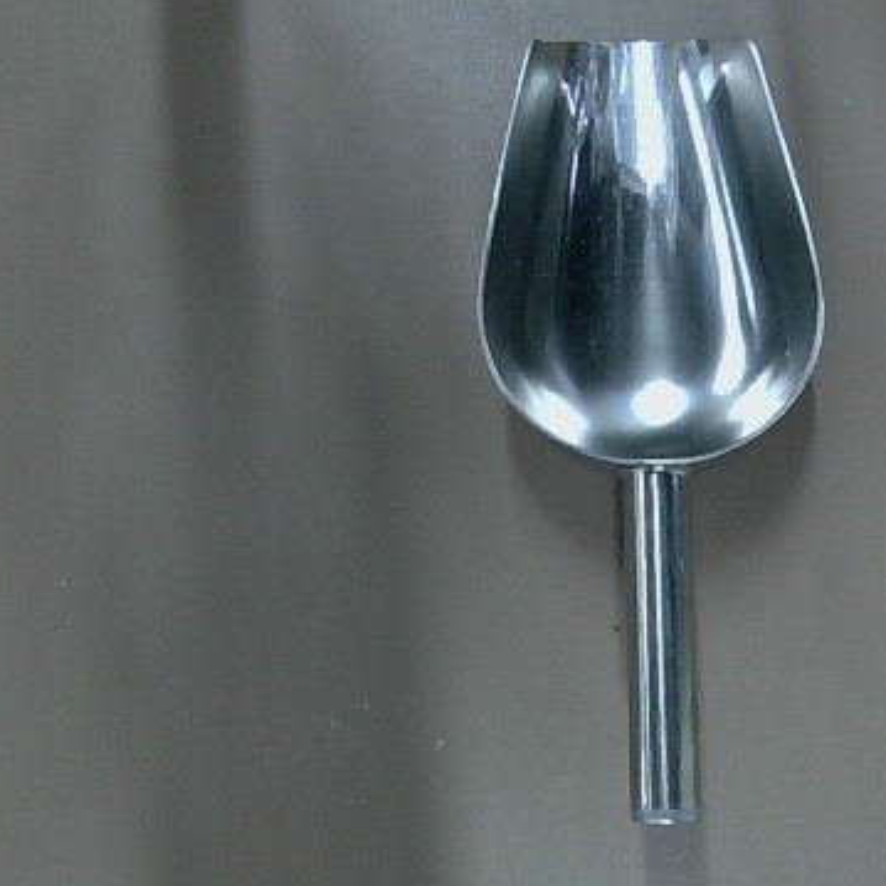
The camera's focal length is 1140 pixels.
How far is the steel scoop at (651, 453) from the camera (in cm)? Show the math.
Real size ≈ 23.1 cm
Opposite edges: (651, 40), (651, 823)
Apparent size = 823 - 40 = 783 px
Distance = focal length · real size / apparent size = 1140 · 23.1 / 783 = 33.6 cm
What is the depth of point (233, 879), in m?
0.346
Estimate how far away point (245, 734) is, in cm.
34.9
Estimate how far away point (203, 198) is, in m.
0.361
